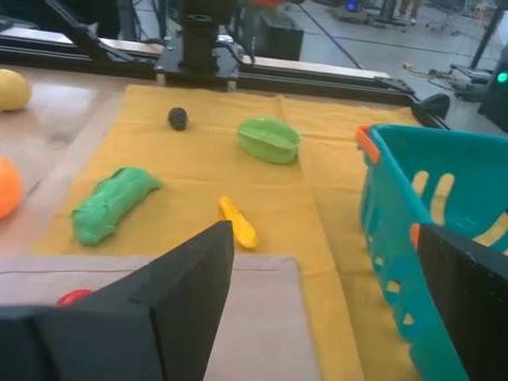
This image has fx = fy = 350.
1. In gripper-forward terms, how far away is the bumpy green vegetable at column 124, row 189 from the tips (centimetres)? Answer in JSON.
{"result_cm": 16.5}
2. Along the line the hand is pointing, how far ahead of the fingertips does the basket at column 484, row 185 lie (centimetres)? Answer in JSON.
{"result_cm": 20.6}
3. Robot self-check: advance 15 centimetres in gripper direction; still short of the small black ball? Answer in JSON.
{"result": true}
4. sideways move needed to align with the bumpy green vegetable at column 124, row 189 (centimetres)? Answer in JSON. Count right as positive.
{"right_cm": -14.6}
